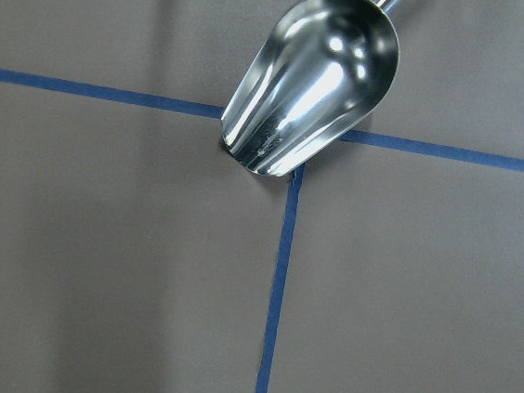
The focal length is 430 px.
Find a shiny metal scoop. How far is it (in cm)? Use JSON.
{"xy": [322, 71], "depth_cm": 33.5}
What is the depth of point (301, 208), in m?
0.363
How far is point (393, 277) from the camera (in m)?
0.365
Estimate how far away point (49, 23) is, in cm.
35.6
